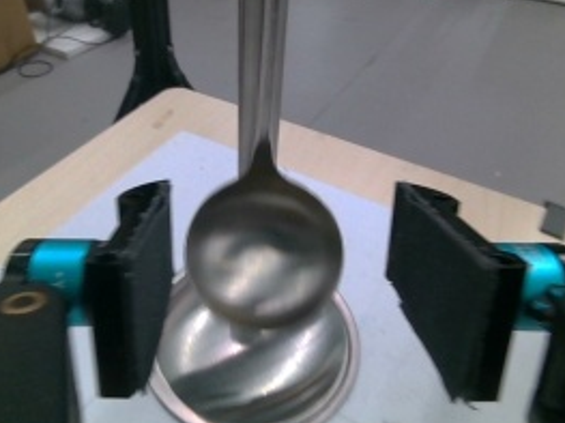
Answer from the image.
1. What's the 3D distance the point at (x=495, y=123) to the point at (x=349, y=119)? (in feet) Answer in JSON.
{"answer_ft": 2}
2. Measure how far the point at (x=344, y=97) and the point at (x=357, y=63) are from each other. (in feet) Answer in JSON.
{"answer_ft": 1}
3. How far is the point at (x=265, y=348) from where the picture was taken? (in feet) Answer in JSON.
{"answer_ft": 1}
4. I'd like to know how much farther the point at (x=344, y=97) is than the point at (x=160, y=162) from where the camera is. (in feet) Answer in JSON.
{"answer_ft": 5}
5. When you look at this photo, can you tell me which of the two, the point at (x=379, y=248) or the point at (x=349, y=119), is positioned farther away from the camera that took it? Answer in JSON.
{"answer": "point at (x=349, y=119)"}
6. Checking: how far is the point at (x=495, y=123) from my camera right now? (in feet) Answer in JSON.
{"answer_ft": 6}
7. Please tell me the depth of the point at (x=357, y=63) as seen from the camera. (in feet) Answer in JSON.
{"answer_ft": 7}
